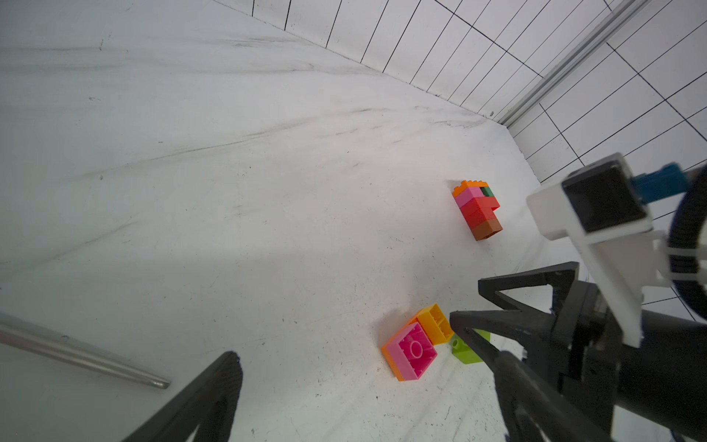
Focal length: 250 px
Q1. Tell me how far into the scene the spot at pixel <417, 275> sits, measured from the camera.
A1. Looks like 29.7cm.

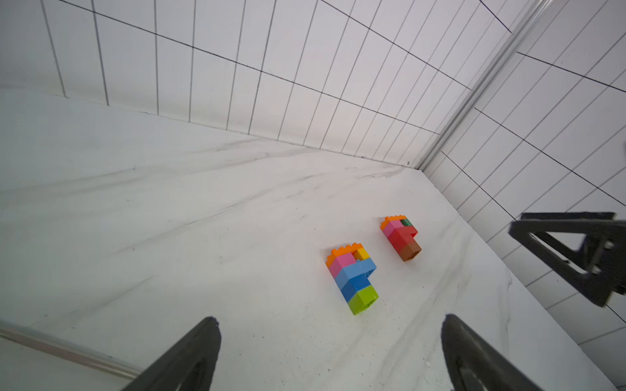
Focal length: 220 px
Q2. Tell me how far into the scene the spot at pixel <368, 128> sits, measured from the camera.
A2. Looks like 68.7cm.

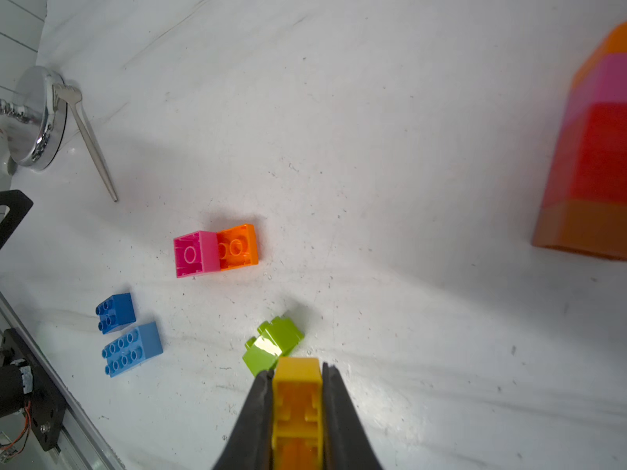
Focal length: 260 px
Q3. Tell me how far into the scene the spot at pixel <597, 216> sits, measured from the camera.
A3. Looks like 11.9cm.

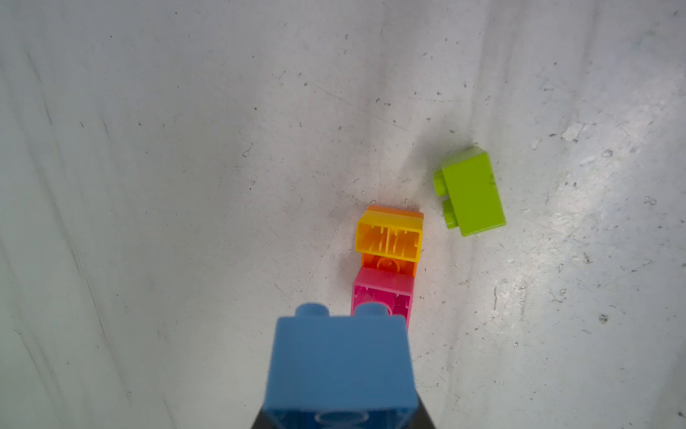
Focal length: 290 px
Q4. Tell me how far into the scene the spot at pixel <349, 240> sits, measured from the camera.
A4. Looks like 17.7cm.

